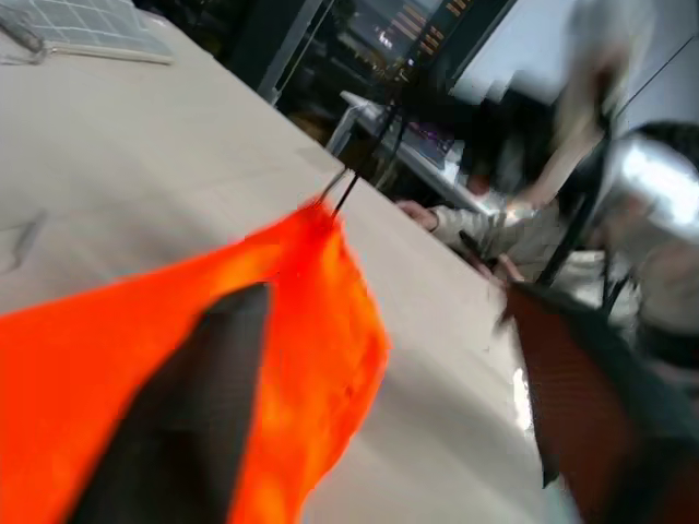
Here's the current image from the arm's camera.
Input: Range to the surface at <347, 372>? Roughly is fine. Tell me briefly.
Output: About 10 in.
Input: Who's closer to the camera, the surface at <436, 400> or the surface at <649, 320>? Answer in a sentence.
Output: The surface at <649, 320> is the nearer one.
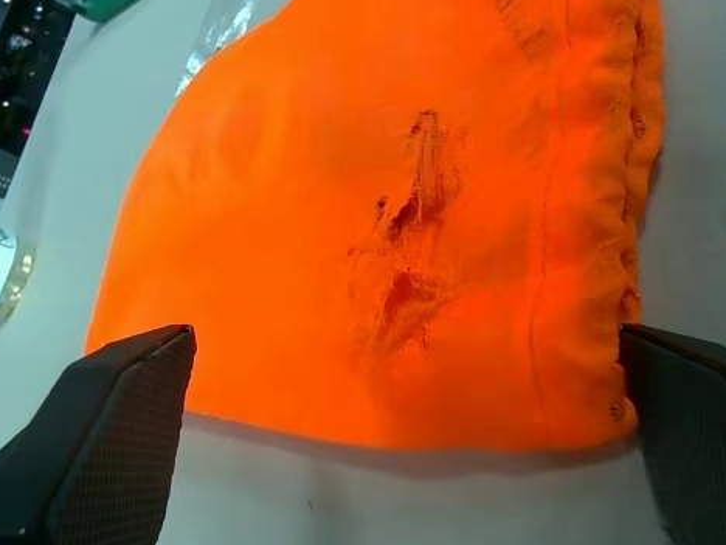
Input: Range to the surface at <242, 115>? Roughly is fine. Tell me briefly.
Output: About 7 in.
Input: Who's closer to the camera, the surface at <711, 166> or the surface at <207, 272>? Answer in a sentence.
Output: The surface at <711, 166> is the nearer one.
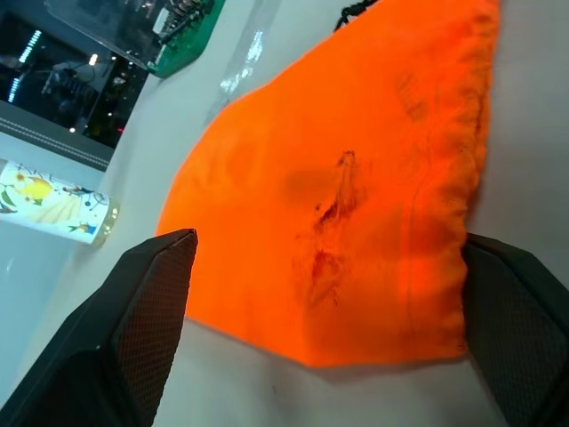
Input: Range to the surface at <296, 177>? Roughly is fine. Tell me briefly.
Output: About 5 in.
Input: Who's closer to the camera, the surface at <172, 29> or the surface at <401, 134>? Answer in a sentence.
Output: The surface at <401, 134> is the nearer one.
